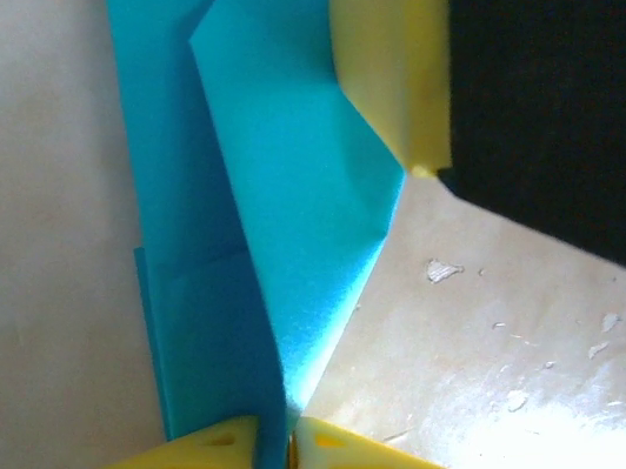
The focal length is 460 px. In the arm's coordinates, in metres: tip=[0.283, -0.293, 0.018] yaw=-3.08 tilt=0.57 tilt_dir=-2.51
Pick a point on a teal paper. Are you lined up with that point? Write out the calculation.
Teal paper: at (280, 196)
Spot straight below the gripper: (276, 439)
Error right in the image ≈ -0.003 m
Error up in the image ≈ 0.049 m
Image right, in the arm's axes = (cos(yaw), sin(yaw)) = (cos(-3.08), sin(-3.08)) = (-0.998, -0.062)
Image up, in the arm's axes = (-sin(yaw), cos(yaw)) = (0.062, -0.998)
Move = error right × image right + error up × image up = -0.003 × (-0.998, -0.062) + 0.049 × (0.062, -0.998) = (0.006, -0.049) m
Target = tip + move = (0.283, -0.293) + (0.006, -0.049) = (0.289, -0.342) m
Distance to move = √(0.006² + (-0.049)²) = 0.049 m
Lined up (within 0.02 m)? 0.049 ≥ 0.02, so no
